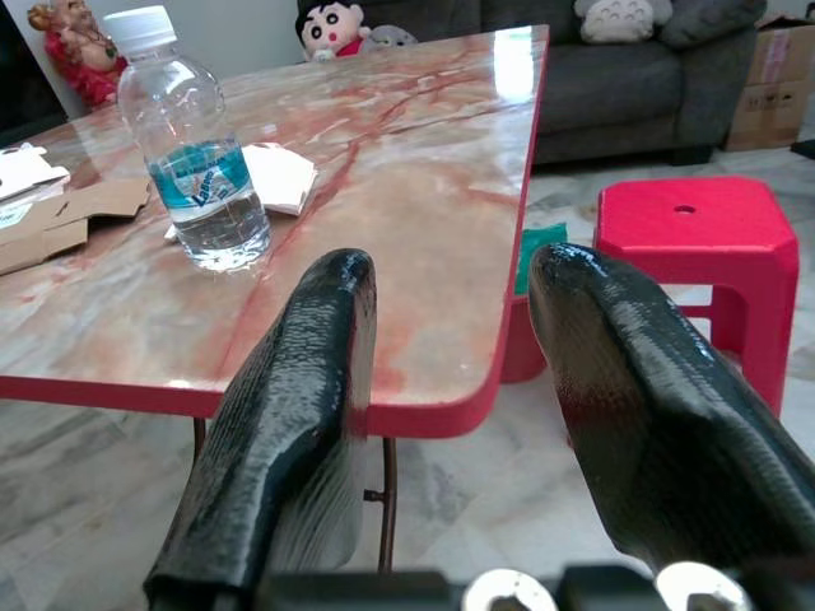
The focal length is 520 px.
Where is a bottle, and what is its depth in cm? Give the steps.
Position in the image: (171, 101)
Endpoints: (143, 153), (226, 120)
Size in the image = √((226 - 143)² + (153 - 120)²) = 89 px
Physical size ≈ 4.7 cm
Depth = focal length × physical size / size in the image = 520 × 4.7 / 89 = 27.5 cm
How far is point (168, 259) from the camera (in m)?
0.341
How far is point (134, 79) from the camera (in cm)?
26.4
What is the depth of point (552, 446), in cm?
98.9
